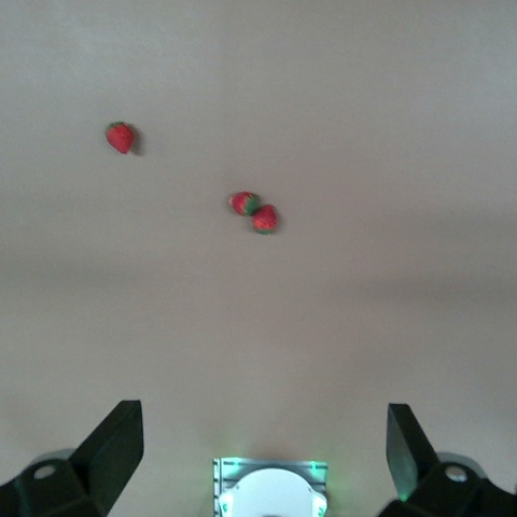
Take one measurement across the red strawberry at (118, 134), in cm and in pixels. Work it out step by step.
Physical size ≈ 3.5 cm
Edge pixels: (109, 125), (130, 146)
Size in pixels = √((130 − 109)² + (146 − 125)²) = 30 px
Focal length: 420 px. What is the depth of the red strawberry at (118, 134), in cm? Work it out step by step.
Depth = focal length × physical size ÷ size in pixels = 420 × 3.5 ÷ 30 = 49.0 cm
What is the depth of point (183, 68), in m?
0.500
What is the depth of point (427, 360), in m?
0.646
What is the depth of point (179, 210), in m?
0.561
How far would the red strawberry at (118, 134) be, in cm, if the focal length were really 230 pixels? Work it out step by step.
Depth = focal length × physical size ÷ size in pixels = 230 × 3.5 ÷ 30 = 26.8 cm
